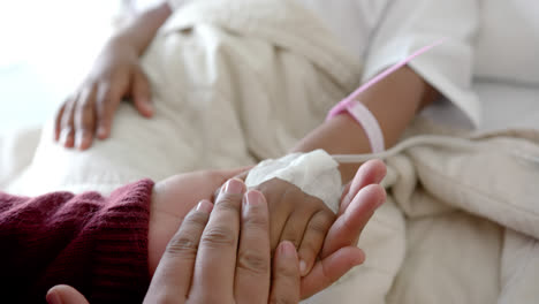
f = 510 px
**Question:** what is distance of the white gauze dressing to the camera
A) 9 in
B) 50 in
C) 15 in
D) 28 in
**Answer:** C) 15 in

